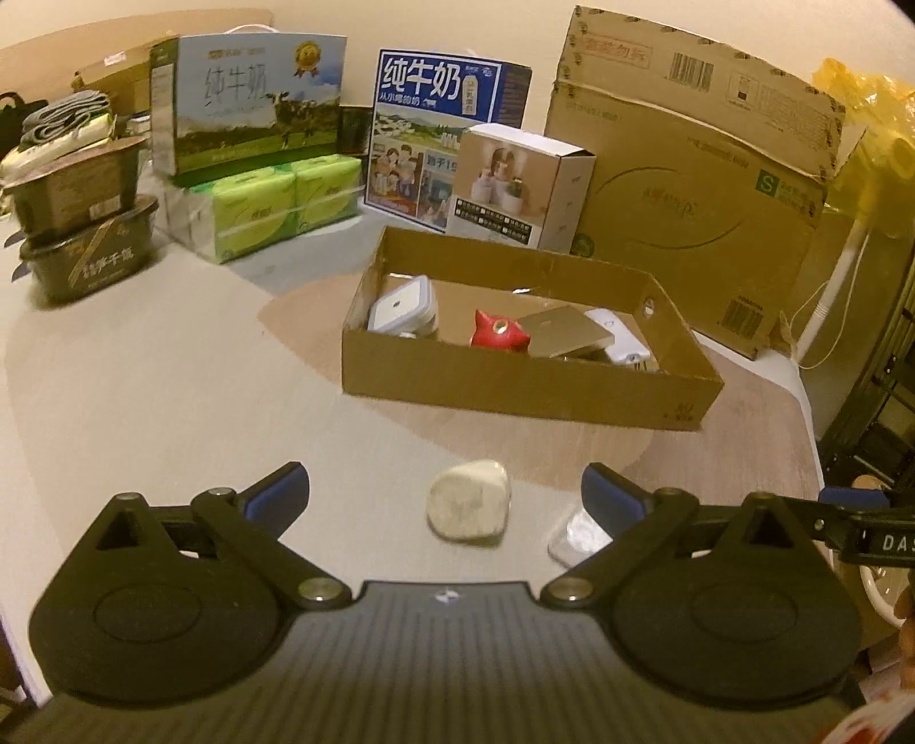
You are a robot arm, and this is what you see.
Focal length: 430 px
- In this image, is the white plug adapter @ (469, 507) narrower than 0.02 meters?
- No
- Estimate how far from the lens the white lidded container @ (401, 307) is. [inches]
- I'd estimate 14.7 inches.
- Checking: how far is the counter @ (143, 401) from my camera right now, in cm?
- It's about 29.1 centimeters away.
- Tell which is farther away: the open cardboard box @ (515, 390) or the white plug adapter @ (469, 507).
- The open cardboard box is the more distant one.
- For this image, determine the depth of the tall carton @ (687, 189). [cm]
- It's about 45.3 centimeters away.
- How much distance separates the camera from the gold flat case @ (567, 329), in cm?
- Depth: 40.6 centimeters.
